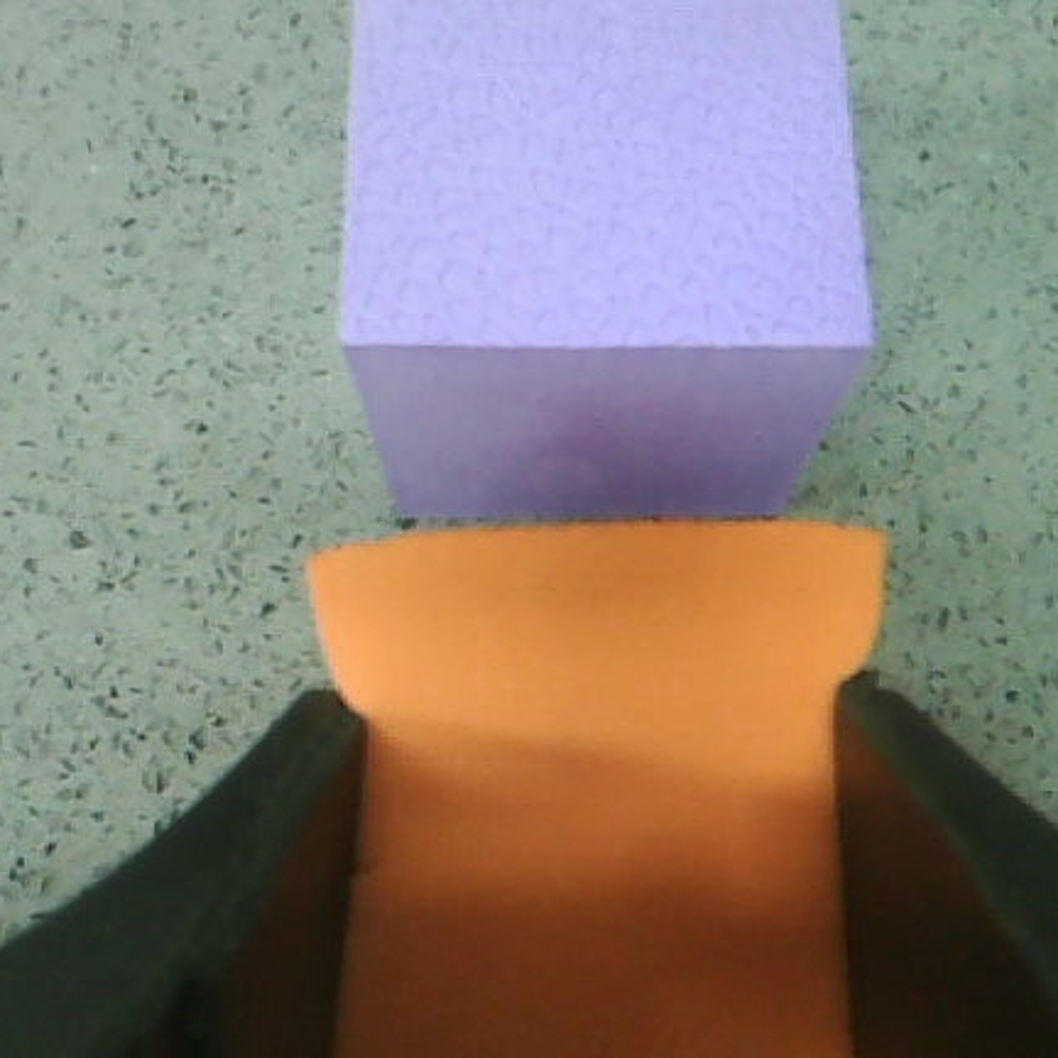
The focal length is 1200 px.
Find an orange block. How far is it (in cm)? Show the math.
Pixel: (598, 941)
Edge pixels: (361, 829), (833, 829)
Span in the image = 833 − 361 = 472 px
Real span ≈ 4.4 cm
Distance = focal length × real span / span in the image = 1200 × 4.4 / 472 = 11.2 cm
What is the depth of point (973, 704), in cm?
18.2
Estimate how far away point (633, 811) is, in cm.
11.0
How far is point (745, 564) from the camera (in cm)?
11.4
